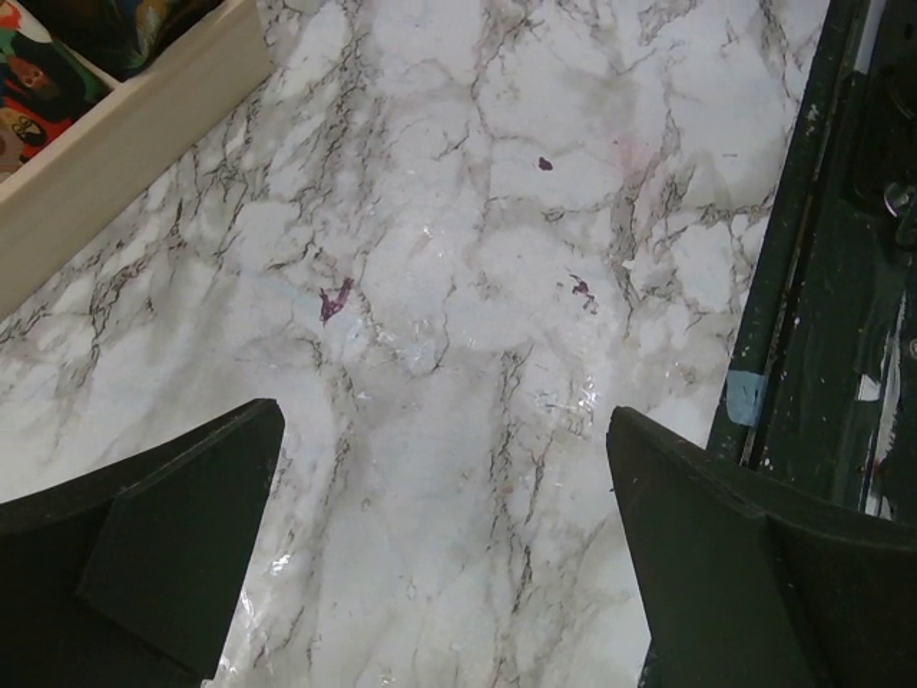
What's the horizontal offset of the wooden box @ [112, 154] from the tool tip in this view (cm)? 15.4 cm left.
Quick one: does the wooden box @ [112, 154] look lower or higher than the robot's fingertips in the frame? Higher.
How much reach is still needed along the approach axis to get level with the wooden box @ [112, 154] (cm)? 15.1 cm.
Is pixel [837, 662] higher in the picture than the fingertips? No.
